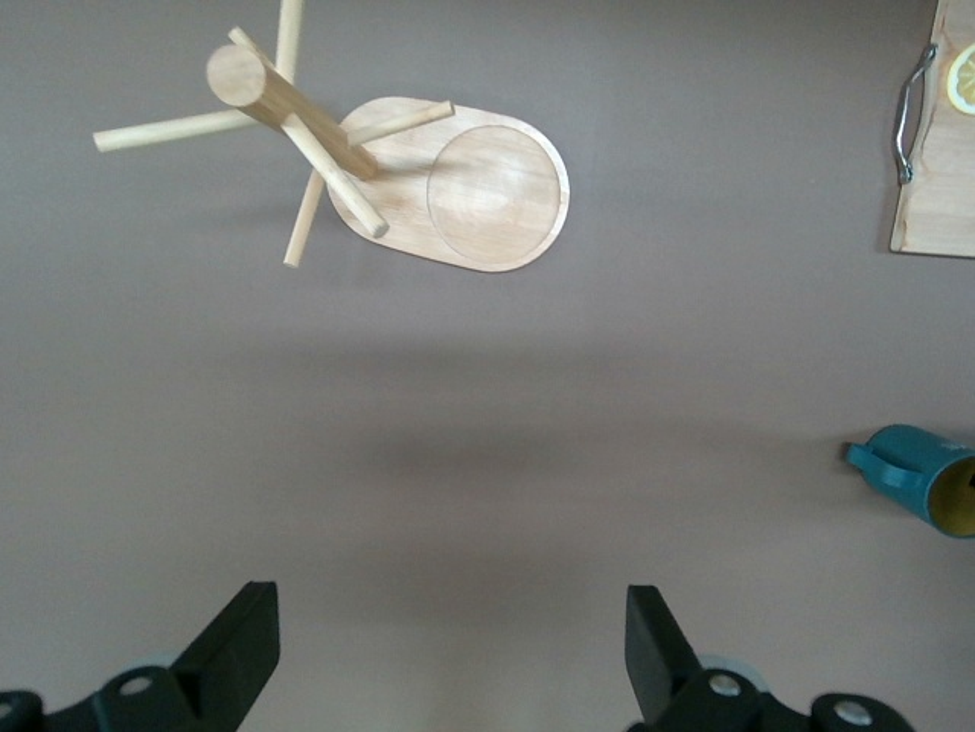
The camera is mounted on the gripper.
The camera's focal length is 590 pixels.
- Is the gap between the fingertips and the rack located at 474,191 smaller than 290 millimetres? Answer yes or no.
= No
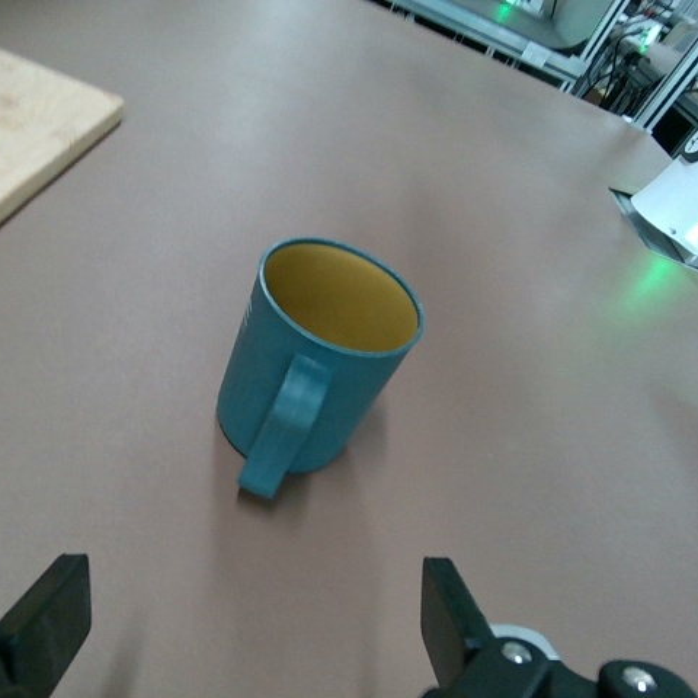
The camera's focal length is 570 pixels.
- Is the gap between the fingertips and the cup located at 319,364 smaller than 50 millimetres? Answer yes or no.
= No
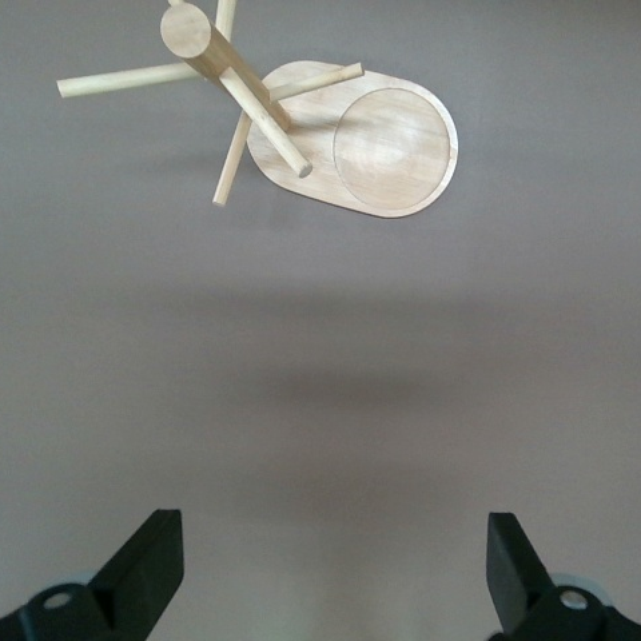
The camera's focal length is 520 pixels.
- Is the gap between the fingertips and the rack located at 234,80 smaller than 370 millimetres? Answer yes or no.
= Yes
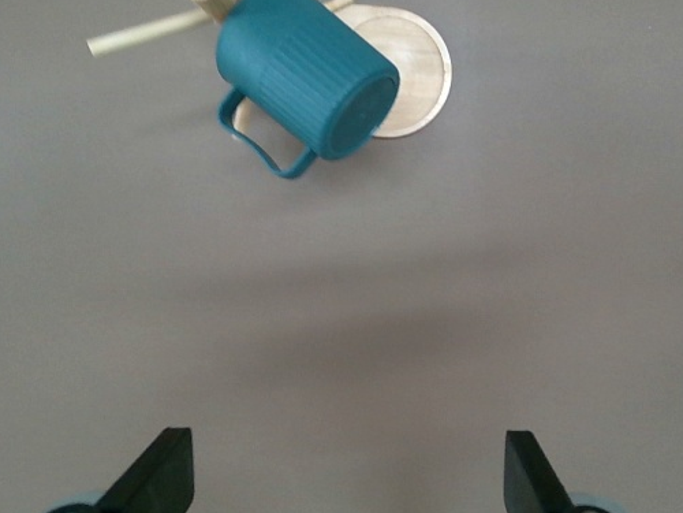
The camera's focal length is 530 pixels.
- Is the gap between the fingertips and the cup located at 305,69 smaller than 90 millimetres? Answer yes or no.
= No
